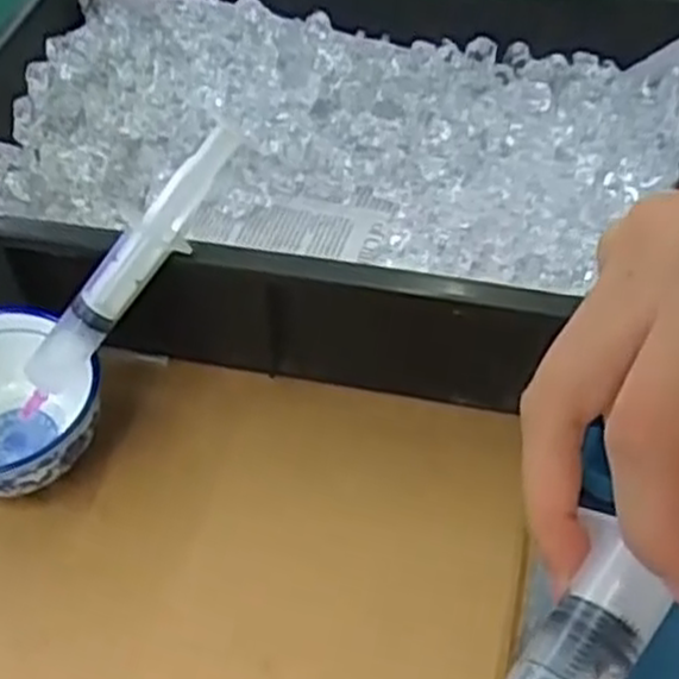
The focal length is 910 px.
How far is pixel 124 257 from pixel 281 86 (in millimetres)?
239

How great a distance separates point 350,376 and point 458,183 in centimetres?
15.4

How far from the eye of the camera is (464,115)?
1.923 feet

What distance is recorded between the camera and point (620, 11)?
0.562 meters

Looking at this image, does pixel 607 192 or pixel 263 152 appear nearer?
pixel 607 192

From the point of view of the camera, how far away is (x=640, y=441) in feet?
0.591

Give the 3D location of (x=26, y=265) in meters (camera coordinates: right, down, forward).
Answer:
(-0.154, -0.036, 0.451)

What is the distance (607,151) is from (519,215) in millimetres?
66

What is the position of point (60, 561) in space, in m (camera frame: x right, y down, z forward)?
(-0.129, 0.103, 0.410)

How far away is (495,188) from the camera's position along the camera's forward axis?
53.9 centimetres

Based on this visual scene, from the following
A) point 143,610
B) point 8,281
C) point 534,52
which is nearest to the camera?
point 143,610

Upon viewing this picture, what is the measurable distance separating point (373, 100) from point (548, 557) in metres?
0.439

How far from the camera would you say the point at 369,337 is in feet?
1.438

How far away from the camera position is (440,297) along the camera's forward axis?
0.403 meters

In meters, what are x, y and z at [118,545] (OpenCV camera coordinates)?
(-0.104, 0.097, 0.418)

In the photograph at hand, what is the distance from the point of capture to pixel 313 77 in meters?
0.607

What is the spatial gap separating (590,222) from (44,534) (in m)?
0.318

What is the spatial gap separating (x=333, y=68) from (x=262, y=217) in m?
0.108

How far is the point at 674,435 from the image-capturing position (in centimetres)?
18.0

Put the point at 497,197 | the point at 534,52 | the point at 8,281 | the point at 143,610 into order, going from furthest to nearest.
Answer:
the point at 534,52
the point at 497,197
the point at 8,281
the point at 143,610

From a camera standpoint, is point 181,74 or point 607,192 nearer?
point 607,192

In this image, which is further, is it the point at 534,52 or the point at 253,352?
the point at 534,52

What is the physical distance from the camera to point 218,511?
43.5 centimetres
